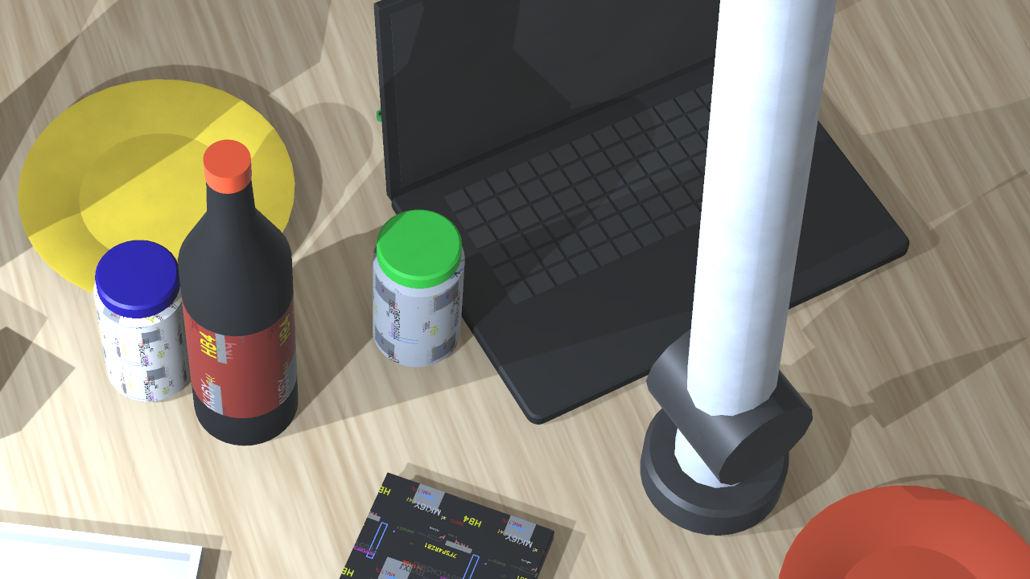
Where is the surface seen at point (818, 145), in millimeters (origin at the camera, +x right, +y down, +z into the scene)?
(239, -114, 1962)

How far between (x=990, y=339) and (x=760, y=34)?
64.5cm

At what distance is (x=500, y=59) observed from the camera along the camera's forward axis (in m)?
1.861

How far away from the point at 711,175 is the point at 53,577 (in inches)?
22.93

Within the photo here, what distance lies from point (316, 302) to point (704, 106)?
1.157 ft

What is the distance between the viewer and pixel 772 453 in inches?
67.76

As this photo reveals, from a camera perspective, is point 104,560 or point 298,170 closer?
point 104,560

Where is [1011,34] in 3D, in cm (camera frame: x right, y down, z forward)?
(40.7, -21.0, 204.9)

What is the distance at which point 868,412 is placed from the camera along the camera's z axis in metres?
1.845

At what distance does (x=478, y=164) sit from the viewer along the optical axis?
1.936m

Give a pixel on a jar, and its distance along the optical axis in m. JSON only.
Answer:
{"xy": [142, 320], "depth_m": 1.726}

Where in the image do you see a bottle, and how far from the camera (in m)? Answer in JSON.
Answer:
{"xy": [238, 308], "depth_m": 1.649}

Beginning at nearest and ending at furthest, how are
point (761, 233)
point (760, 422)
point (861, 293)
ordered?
point (761, 233), point (760, 422), point (861, 293)

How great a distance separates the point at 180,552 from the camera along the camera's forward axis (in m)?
1.738

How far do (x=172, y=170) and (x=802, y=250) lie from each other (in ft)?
1.603

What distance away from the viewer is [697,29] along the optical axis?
6.427ft

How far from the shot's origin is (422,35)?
1.796 m

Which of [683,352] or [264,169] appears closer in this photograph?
[683,352]

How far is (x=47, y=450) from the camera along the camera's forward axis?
70.60 inches
